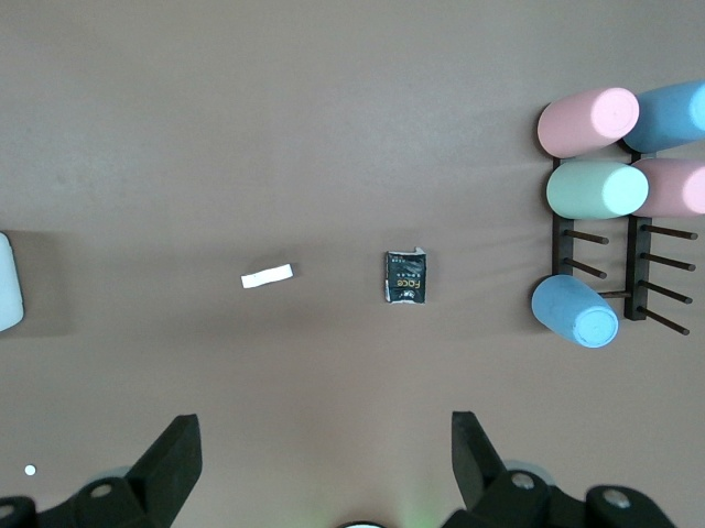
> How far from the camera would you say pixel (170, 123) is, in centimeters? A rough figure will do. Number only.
58
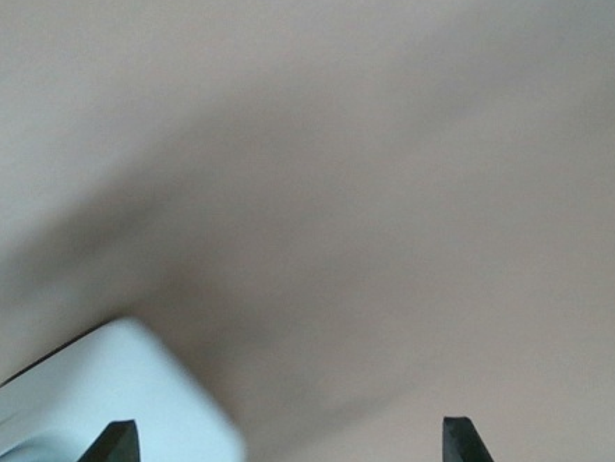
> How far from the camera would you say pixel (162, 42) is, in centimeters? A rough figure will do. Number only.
29
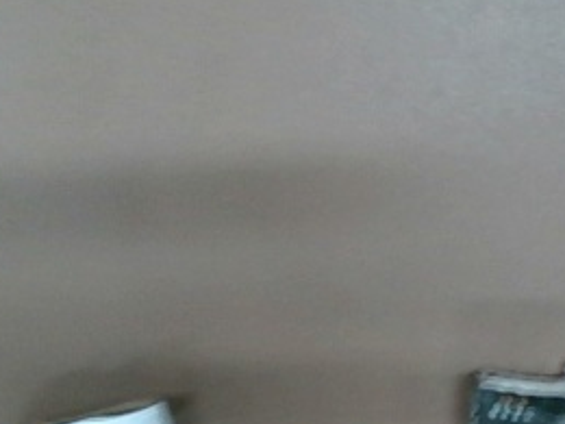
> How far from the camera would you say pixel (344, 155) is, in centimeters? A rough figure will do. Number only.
35
